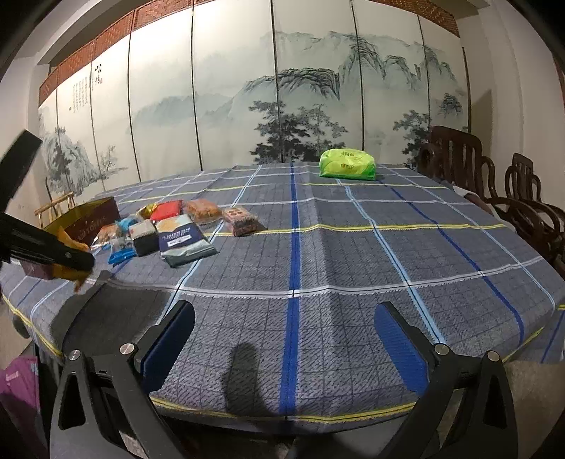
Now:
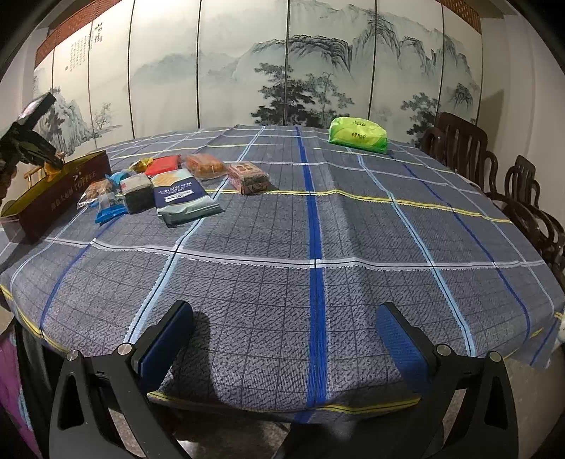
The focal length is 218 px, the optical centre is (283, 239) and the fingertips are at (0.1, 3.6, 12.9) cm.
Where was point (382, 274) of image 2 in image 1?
[355, 297]
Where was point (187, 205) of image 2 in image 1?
[186, 248]
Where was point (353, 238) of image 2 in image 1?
[328, 268]
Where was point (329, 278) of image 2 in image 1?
[304, 305]
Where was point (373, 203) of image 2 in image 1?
[354, 233]
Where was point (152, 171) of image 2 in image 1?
[156, 217]
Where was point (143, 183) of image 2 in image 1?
[148, 229]
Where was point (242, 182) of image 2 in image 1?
[233, 225]
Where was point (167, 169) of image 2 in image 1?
[170, 215]
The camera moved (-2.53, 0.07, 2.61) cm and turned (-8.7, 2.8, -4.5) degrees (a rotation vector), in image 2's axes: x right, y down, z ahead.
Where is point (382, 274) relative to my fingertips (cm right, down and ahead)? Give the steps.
Match in image 1: (355, 297)
Lens distortion: too large to triangulate
Estimated depth ≈ 14.3 cm
Right of the camera ≈ 7.1 cm
Down from the camera ≈ 2.5 cm
Offset = (right, down, depth) - fingertips = (7.1, 2.5, 14.3) - (0.1, 3.6, 12.9) = (7.0, -1.1, 1.4) cm
Is that point where the fingertips would close? no
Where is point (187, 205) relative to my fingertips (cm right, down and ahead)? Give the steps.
Match in image 1: (186, 248)
Lens distortion: small
Without the rotation = (186, 248) rotated by (8.7, -2.8, 4.5) degrees = (173, 206)
Shift in x = 173 - 187 = -14 px
Pixels from centre = 173 - 283 = -110 px
Depth = (focal length · move right - pixels from centre · move ahead) / shift = (218 · (-2.53) - (-110) · 2.61) / (-14) = (-551.54 - (-287.1)) / (-14) = -264.44 / (-14) = 18.9 cm
Right of the camera ≈ -9.0 cm
Down from the camera ≈ -3.2 cm
Offset = (right, down, depth) - fingertips = (-9.0, -3.2, 18.9) - (0.1, 3.6, 12.9) = (-9.1, -6.8, 6.0) cm
Is that point where the fingertips would close? no
